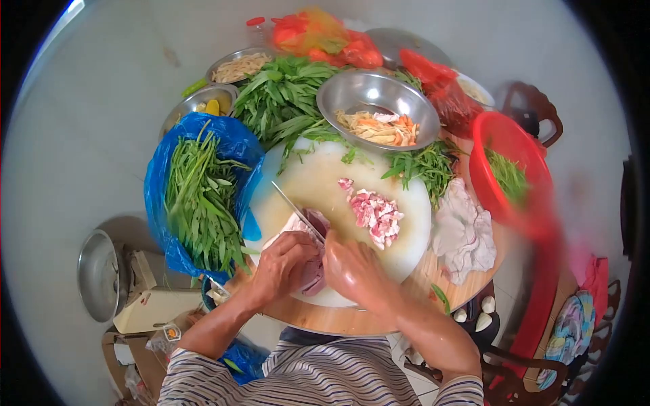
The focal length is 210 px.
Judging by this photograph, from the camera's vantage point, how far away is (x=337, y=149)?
0.49 metres

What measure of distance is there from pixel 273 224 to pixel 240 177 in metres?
0.14

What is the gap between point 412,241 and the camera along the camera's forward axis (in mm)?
404

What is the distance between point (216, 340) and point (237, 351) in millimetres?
785

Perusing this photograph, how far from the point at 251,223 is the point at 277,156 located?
171 millimetres

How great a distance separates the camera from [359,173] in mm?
468

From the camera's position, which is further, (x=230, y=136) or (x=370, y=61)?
(x=370, y=61)

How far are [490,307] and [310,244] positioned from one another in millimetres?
857

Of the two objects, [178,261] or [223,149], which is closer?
[178,261]

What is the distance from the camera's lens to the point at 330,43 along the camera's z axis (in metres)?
0.59

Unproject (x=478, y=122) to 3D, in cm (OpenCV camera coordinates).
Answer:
(41.5, -21.9, 38.7)

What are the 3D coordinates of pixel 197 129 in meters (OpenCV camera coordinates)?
(-0.286, -0.186, 0.409)

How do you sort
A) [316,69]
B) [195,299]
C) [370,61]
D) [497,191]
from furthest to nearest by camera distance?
[195,299], [370,61], [316,69], [497,191]

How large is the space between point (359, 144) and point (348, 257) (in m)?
0.28

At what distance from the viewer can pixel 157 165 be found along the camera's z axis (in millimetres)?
361

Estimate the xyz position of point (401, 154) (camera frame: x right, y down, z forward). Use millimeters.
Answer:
(191, -119, 437)

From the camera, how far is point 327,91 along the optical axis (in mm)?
460

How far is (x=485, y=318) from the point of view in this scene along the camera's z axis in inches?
22.40

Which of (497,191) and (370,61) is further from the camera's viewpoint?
(370,61)

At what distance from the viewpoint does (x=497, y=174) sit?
1.236 ft

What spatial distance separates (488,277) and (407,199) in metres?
0.33

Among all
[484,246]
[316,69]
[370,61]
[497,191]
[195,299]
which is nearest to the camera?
[497,191]

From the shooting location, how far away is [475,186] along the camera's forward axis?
1.484 ft
